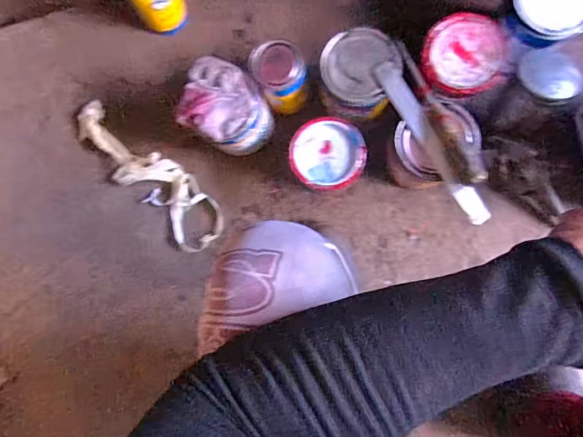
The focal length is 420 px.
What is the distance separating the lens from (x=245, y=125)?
22.68 inches

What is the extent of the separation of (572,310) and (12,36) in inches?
34.84

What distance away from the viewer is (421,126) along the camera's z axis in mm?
543

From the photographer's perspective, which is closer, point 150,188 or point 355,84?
point 355,84

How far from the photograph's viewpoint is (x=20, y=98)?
0.761 metres

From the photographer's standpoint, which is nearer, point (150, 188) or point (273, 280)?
point (273, 280)

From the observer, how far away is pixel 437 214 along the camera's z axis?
670 millimetres

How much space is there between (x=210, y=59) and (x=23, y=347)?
0.614m

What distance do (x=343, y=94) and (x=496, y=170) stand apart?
0.263m

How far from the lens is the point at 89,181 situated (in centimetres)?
72.1

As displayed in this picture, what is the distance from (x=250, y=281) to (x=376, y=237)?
1.454 feet

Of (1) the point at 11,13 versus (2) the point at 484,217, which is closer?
(2) the point at 484,217

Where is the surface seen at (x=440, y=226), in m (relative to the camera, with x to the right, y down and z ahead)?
(0.237, 0.013, 0.671)

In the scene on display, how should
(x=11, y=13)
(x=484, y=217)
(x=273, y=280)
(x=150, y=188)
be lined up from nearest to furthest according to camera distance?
(x=273, y=280) < (x=484, y=217) < (x=150, y=188) < (x=11, y=13)

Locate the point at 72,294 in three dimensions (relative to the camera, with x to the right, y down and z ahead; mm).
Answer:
(-392, 136, 752)

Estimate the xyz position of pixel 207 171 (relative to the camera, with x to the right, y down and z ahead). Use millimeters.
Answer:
(-152, -85, 763)

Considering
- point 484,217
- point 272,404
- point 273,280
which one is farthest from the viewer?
point 484,217

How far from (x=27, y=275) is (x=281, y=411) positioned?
27.62 inches

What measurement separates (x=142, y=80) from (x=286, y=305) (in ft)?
2.120

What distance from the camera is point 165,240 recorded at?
720mm

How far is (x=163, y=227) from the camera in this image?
719 millimetres

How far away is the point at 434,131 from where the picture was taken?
540 mm

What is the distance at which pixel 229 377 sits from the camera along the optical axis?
24.7 centimetres
